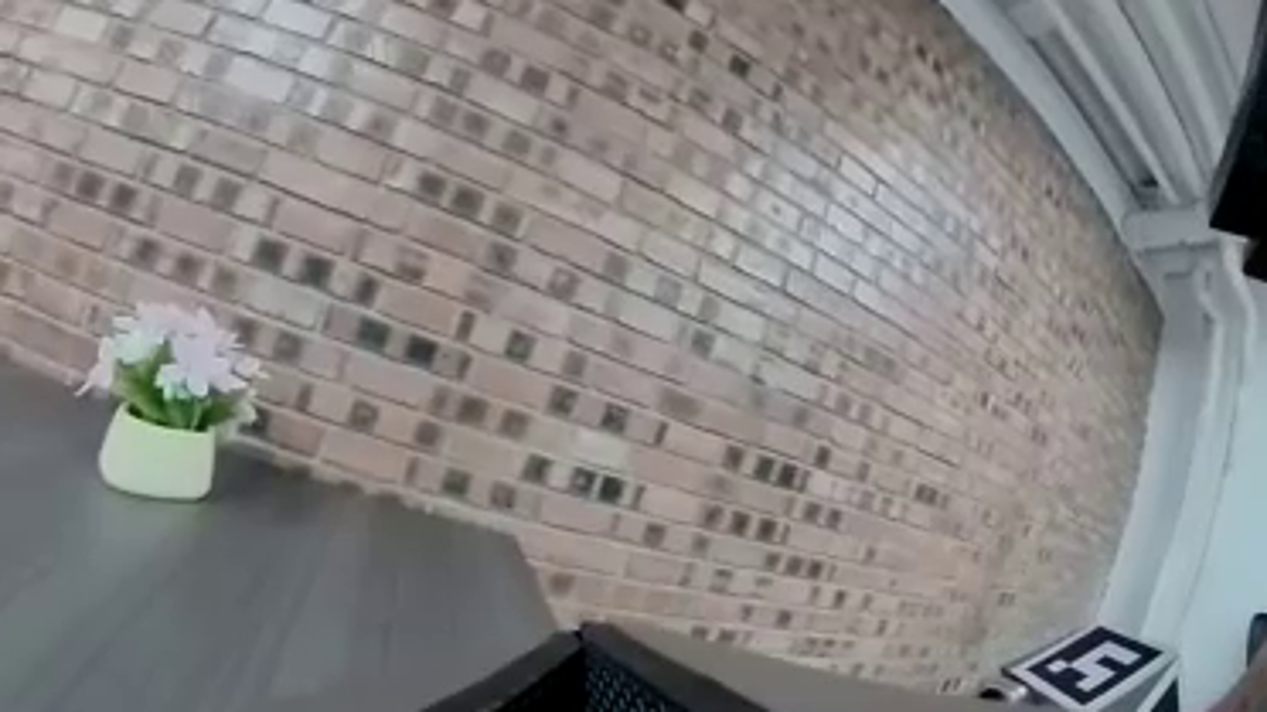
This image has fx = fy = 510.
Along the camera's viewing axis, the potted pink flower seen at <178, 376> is 420 mm out.
